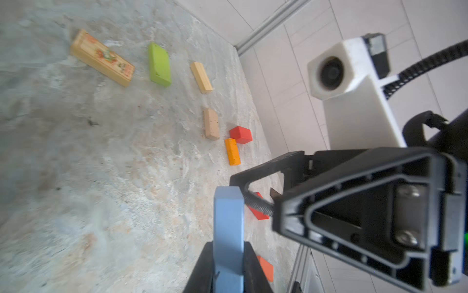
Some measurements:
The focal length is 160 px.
Would the lime green block located at <160, 68> have to shift to the right or to the left to be centred horizontally in the shot?
Right
Is the lime green block located at <160, 68> too wide to grasp if the fingers open to 0.07m?
No
The light blue block located at <225, 267> stays put while the lime green block located at <160, 68> is moved to it. Is that move closer to the camera or farther from the camera?
Closer
To place the light blue block located at <225, 267> at the lime green block located at <160, 68>, would a person move it down or up in the picture?
Up
